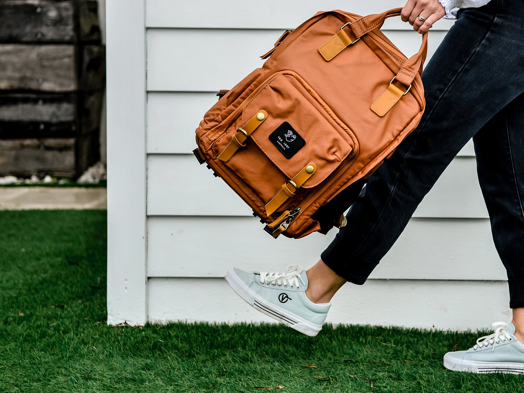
viewer distance to the dark denim jeans	2.17m.
the orange backpack measured width	0.33m.
3D distance between the light blue sneaker at <503, 354> and the rolled jean cuff at <347, 263>	0.45m.
